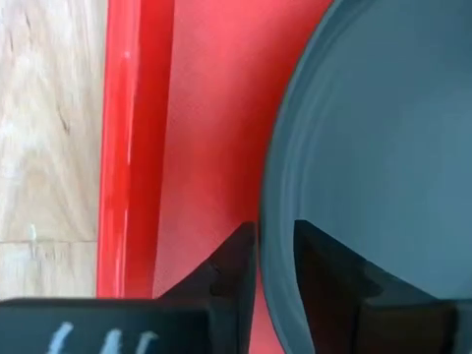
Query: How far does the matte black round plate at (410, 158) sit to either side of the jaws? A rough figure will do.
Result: right: 7 cm
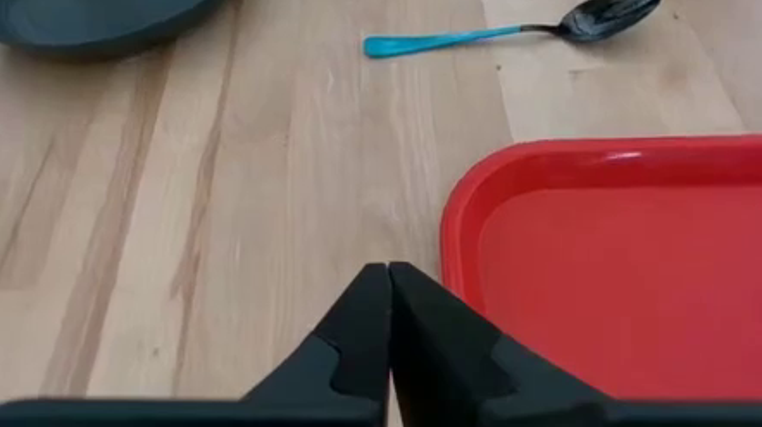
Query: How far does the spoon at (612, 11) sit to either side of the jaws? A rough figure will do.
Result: right: 18 cm
